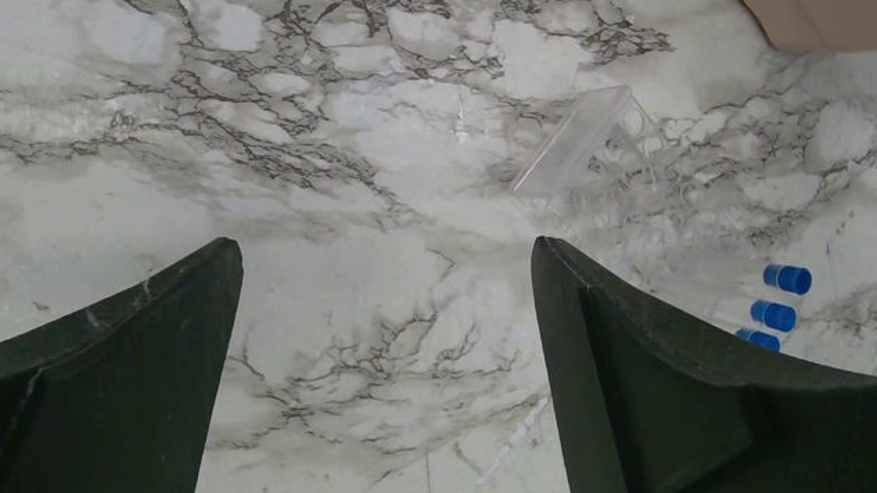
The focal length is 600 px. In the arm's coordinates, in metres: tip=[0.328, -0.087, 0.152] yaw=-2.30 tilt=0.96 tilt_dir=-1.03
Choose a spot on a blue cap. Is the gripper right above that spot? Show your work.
Blue cap: at (790, 279)
Where the gripper would land: (282, 224)
Error right in the image ≈ 0.225 m
Error up in the image ≈ -0.028 m
Image right, in the arm's axes = (cos(yaw), sin(yaw)) = (cos(-2.30), sin(-2.30)) = (-0.666, -0.746)
Image up, in the arm's axes = (-sin(yaw), cos(yaw)) = (0.746, -0.666)
Move = error right × image right + error up × image up = 0.225 × (-0.666, -0.746) + (-0.028) × (0.746, -0.666) = (-0.171, -0.149) m
Goal = tip + move = (0.328, -0.087) + (-0.171, -0.149) = (0.157, -0.236) m
Length of the move = √((-0.171)² + (-0.149)²) = 0.227 m
Lined up (within 0.02 m)? 0.227 ≥ 0.02, so no
